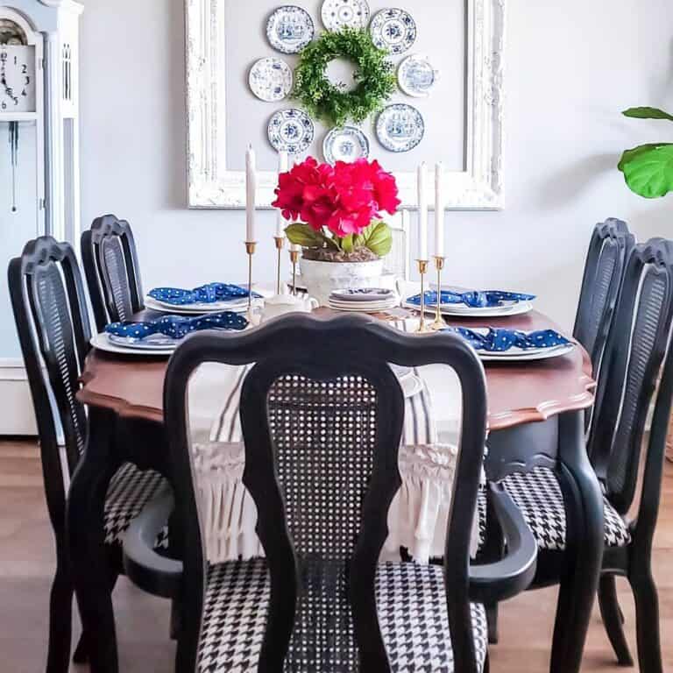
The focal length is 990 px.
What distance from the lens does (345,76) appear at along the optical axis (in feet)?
13.1

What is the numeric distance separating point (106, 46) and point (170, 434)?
10.3 ft

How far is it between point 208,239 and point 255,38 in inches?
32.8

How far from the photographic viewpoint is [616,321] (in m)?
2.14

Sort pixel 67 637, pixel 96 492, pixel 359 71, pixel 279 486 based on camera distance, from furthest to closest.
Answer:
pixel 359 71
pixel 67 637
pixel 96 492
pixel 279 486

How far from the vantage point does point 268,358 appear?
1.18 m

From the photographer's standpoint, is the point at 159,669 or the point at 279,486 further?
the point at 159,669

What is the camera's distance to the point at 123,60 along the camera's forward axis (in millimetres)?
4023

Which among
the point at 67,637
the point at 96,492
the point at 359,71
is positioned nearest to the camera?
the point at 96,492

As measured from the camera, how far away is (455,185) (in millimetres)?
4027

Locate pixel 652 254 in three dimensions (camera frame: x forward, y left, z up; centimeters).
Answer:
(201, -64, 17)

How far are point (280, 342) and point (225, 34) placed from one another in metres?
3.07

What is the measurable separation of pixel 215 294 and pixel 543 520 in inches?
46.8

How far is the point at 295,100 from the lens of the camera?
13.1 feet

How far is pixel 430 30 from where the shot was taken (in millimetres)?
3984

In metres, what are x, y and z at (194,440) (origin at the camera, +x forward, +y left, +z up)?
(1.53, 0.22, -0.16)

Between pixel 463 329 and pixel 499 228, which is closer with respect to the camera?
pixel 463 329

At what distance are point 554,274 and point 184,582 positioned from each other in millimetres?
3081

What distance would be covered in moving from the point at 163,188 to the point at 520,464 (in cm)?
275

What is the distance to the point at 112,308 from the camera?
2.62 meters

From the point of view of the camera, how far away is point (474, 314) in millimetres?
2432

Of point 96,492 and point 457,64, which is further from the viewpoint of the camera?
point 457,64

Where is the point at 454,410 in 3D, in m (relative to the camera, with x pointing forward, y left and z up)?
(1.58, -0.19, -0.12)
